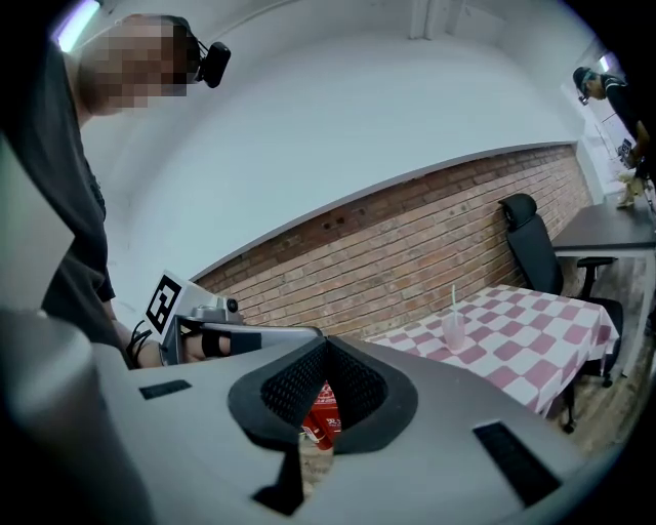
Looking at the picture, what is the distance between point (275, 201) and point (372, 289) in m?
0.644

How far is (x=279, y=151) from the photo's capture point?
67.8 centimetres

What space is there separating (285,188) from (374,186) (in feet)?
1.345

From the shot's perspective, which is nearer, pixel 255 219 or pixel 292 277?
pixel 255 219

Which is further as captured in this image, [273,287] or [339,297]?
[273,287]

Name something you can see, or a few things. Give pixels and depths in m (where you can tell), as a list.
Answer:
- pink-and-white checked worktop [532,345]
- cup [453,333]: 0.406 m
- straw [453,298]: 0.465 m

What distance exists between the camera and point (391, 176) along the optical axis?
1.954 feet

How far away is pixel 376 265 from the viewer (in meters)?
0.750

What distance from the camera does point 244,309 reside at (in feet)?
2.997

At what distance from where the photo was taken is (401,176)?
0.607 metres

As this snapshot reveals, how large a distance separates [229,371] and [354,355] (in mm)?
62

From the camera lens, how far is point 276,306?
2.834ft

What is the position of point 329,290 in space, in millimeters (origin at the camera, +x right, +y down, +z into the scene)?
(9, 159, 799)

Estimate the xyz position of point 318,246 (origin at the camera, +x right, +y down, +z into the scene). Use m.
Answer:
(-0.051, -0.073, 0.811)

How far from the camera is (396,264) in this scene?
2.397 ft

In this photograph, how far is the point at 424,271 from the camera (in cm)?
70.0

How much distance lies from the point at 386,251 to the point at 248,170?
0.844 metres

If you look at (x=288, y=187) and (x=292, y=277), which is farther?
(x=292, y=277)
